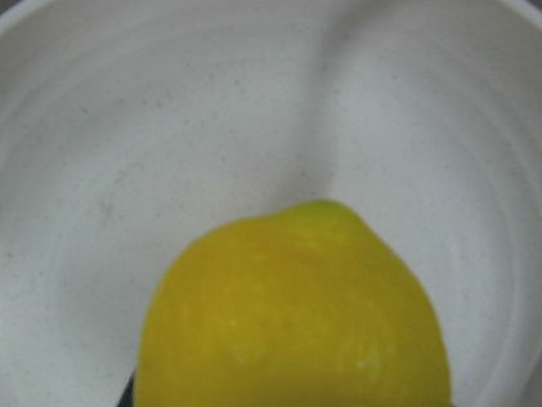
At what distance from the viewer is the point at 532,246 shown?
0.543 feet

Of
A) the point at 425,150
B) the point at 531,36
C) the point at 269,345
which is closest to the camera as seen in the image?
the point at 269,345

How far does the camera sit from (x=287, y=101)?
153 mm

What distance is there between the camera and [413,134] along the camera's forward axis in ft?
0.516

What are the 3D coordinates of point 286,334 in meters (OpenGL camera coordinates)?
(0.003, -0.024, -0.113)

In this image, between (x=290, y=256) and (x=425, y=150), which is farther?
(x=425, y=150)

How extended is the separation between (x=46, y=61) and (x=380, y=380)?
99 millimetres

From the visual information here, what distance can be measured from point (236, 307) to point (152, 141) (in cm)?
5.8

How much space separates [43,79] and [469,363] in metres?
0.141

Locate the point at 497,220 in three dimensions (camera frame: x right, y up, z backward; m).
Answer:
(0.060, -0.004, -0.166)

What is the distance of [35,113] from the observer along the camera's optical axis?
5.64 inches

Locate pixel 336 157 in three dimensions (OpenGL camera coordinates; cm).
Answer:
(1.7, 1.2, -16.0)

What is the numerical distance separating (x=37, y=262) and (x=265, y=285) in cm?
7.6

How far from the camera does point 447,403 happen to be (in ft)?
0.412

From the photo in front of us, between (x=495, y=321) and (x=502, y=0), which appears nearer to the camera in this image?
(x=502, y=0)

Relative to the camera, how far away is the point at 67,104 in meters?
0.146

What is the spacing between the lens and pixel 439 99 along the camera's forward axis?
15.3 cm

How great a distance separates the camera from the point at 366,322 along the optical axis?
0.118m

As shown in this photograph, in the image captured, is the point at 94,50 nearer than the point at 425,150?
Yes

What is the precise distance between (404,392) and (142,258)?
8.0 cm

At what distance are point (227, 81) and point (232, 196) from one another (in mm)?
31

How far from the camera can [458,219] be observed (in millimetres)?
166

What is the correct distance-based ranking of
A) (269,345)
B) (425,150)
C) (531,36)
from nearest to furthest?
(269,345), (531,36), (425,150)
